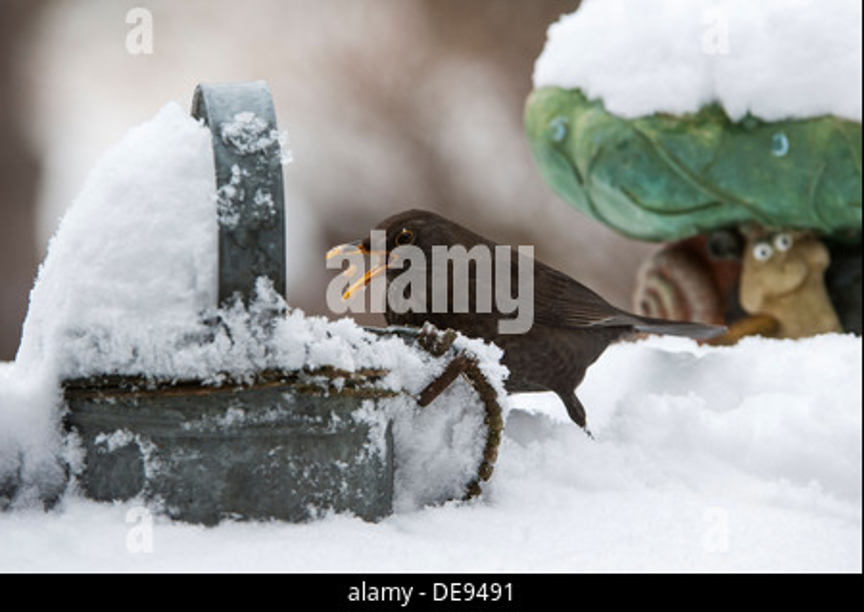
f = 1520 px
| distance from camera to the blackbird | 0.980 metres |
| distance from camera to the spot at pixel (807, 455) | 0.971 metres |
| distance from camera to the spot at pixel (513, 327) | 0.946 metres |
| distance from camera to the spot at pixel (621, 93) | 1.451 metres |
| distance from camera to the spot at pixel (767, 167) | 1.416 metres |
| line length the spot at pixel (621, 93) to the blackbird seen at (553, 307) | 0.523 metres |
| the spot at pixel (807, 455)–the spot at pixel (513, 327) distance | 0.207 metres |
